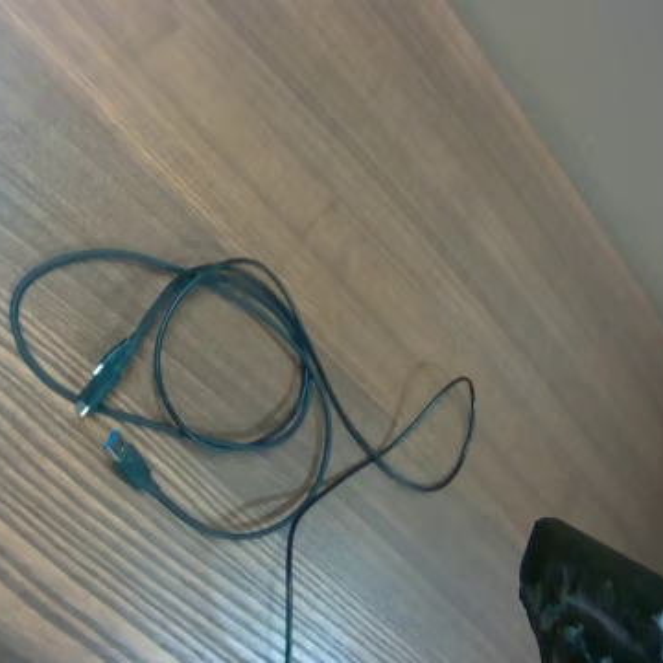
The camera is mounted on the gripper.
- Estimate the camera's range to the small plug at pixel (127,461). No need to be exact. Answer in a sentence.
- In camera coordinates, the small plug at pixel (127,461) has a depth of 0.34 metres.
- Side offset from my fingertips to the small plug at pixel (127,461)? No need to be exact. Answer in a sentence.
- Laterally, the small plug at pixel (127,461) lies away from the gripper tips by 0.07 metres to the left.
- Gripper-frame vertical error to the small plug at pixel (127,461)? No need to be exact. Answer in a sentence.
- In the end effector's frame, the vertical correction needed to align with the small plug at pixel (127,461) is 0.14 metres down.
